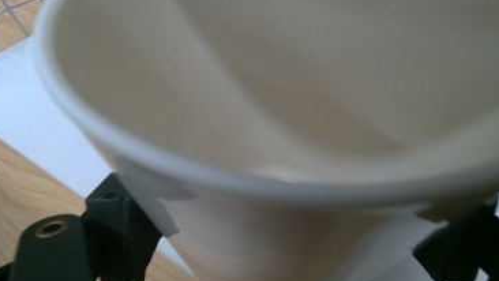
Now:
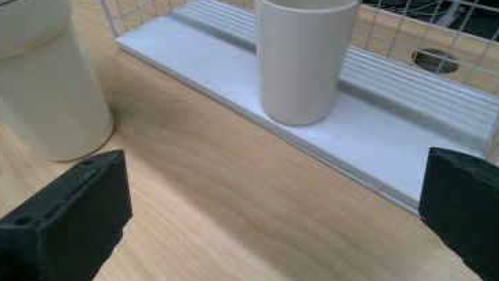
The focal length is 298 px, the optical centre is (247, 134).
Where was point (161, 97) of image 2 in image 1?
[8, 224]
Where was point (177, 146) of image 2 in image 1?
out of view
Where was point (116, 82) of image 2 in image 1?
out of view
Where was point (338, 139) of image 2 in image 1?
out of view
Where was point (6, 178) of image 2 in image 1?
out of view
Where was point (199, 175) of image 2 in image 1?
out of view
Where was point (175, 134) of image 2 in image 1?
out of view
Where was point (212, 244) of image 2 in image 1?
out of view
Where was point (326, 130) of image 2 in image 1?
out of view
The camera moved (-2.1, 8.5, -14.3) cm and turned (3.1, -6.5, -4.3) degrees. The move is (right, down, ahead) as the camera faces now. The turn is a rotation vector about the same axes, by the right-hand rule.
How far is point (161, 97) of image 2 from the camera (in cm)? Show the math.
Same point in image 1: (8, 224)
Lens distortion: small
With the camera's turn undone = (8, 224) rotated by (-3.1, 6.5, 4.3) degrees = (50, 218)
Shift in y = 218 - 97 = 121 px
Pixels from centre = 218 - 134 = 84 px
Depth = (focal length * move down - pixels from centre * move ahead) / shift = (298 * 8.5 - 84 * (-14.3)) / 121 = (2533 - (-1201.2)) / 121 = 3734.2 / 121 = 30.9 cm
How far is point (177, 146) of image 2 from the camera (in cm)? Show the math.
Same point in image 1: out of view, so can't triangulate
Depth by eye ~ 26.3 cm
